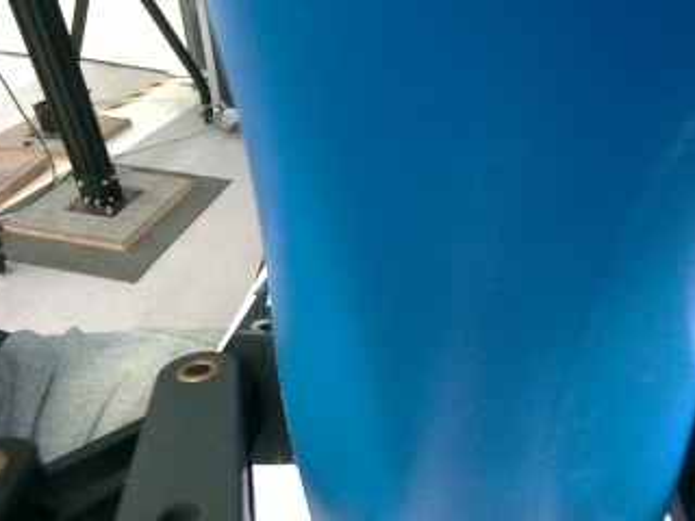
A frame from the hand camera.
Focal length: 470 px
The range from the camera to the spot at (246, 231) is 5.0 feet.
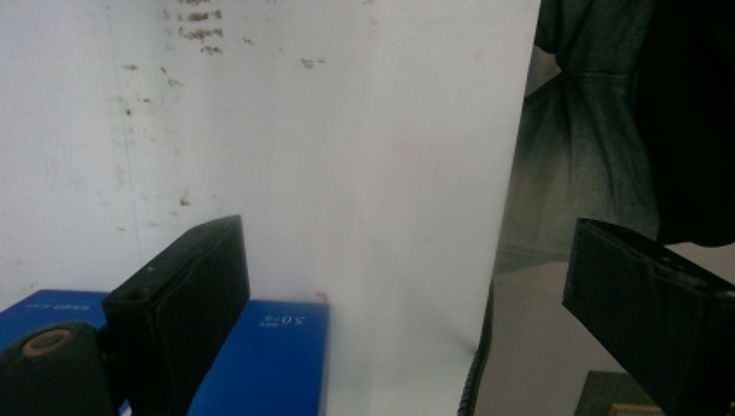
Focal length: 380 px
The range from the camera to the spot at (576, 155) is 1.4 feet.
